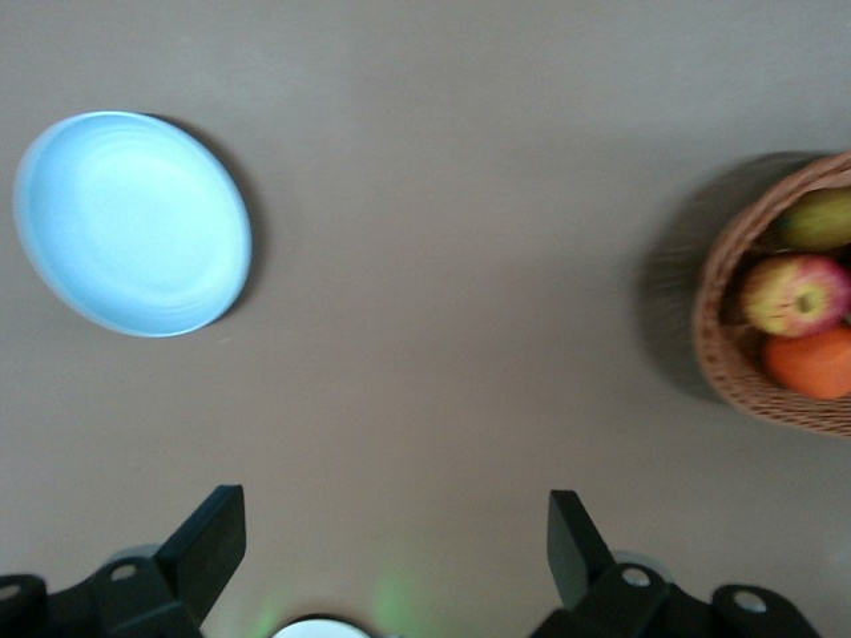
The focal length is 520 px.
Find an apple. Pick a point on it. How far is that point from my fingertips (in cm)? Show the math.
Where the fingertips would meet: pixel (397, 519), depth ≈ 16.4 cm
Apple: pixel (793, 294), depth ≈ 40.3 cm
Ahead = object depth - fingertip depth = 40.3 - 16.4 = 23.9 cm
Right of the fingertips ≈ 29.7 cm
Down from the fingertips ≈ -8.6 cm
Distance = √(ahead² + right² + down²) = √(23.9² + 29.7² + (-8.6)²) = 39.1 cm
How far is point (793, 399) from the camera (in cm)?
47.1
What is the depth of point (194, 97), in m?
0.430
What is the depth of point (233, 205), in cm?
44.3
